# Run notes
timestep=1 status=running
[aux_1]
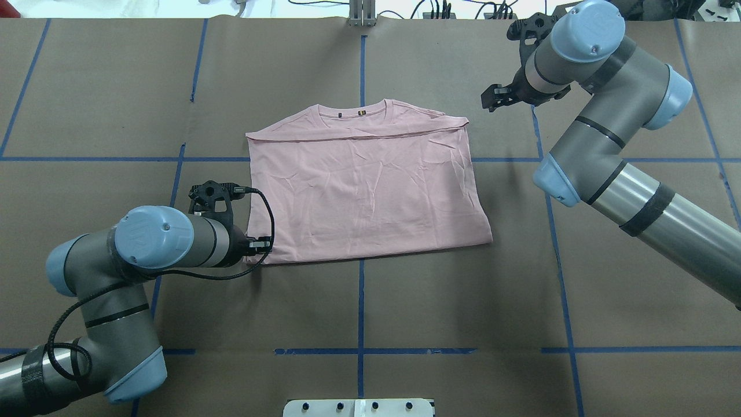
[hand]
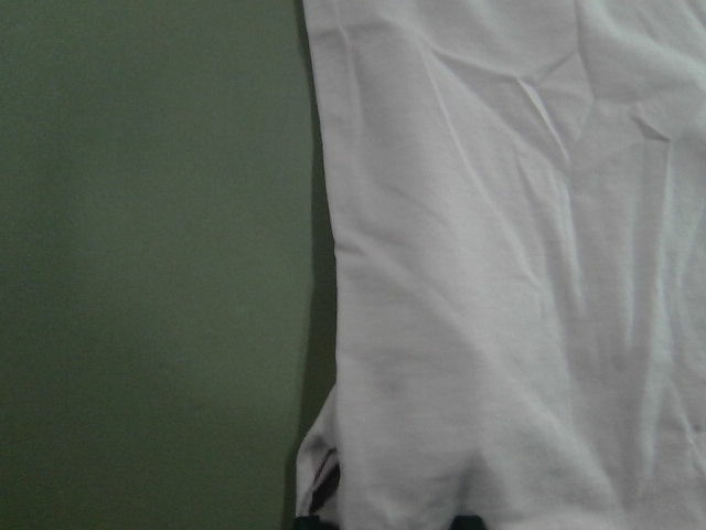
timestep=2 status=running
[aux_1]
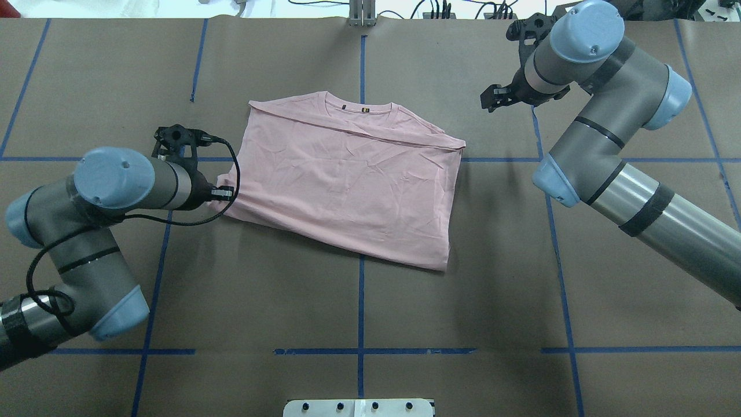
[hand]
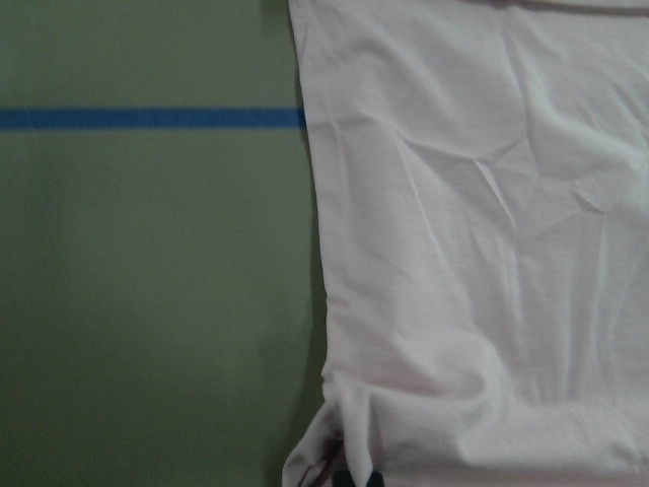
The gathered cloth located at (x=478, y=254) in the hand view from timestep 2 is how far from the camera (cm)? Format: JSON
{"answer_cm": 20.6}

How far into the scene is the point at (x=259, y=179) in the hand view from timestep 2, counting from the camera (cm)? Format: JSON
{"answer_cm": 20.4}

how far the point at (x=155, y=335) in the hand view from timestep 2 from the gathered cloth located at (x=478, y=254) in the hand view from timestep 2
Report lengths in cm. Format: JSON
{"answer_cm": 13.9}

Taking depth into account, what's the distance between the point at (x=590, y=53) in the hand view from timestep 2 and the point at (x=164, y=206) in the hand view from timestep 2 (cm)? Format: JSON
{"answer_cm": 22.1}

